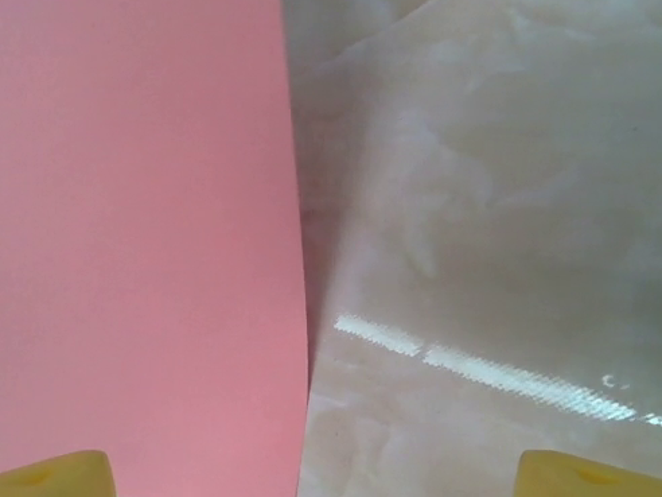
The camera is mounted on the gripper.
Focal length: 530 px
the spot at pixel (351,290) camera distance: 17.4 centimeters
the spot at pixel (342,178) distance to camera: 18.6 centimeters
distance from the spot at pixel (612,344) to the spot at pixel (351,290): 7.7 centimeters
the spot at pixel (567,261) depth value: 13.9 centimeters
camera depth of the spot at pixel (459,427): 14.5 centimeters
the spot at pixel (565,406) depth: 13.2 centimeters
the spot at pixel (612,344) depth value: 12.9 centimeters
